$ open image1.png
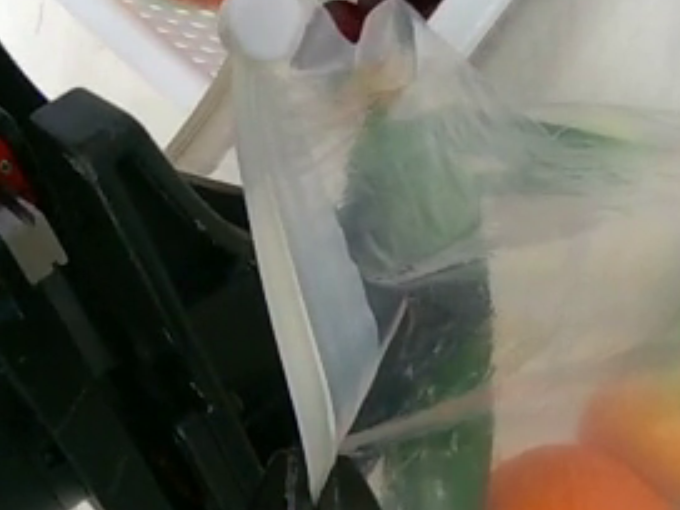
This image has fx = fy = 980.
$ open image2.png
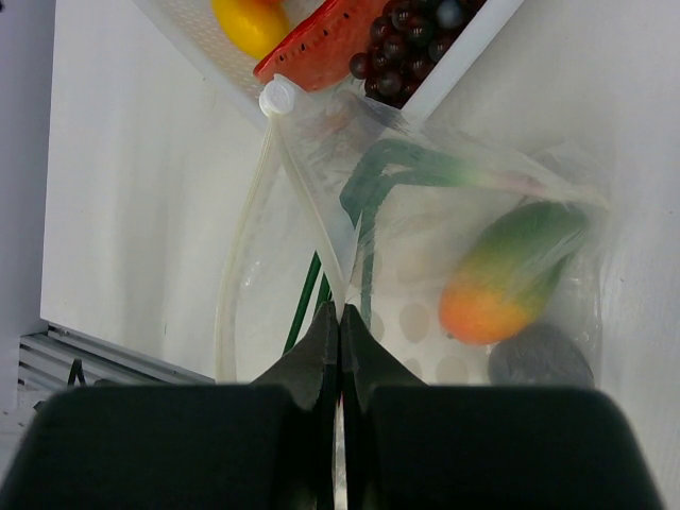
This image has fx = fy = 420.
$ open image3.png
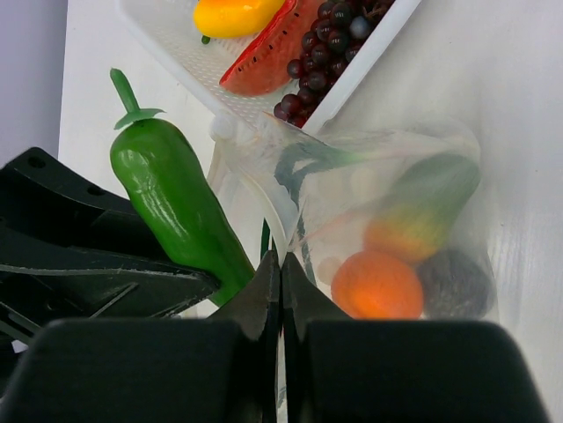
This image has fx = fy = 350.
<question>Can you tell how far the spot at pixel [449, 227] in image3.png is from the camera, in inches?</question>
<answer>Roughly 12.4 inches.</answer>
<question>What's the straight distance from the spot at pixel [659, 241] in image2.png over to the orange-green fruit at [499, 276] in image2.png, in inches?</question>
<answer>Roughly 4.5 inches.</answer>
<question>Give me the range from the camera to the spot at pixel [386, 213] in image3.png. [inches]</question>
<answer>Roughly 11.7 inches.</answer>
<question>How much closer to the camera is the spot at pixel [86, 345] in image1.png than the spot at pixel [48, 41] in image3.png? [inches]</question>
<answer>20.4 inches.</answer>
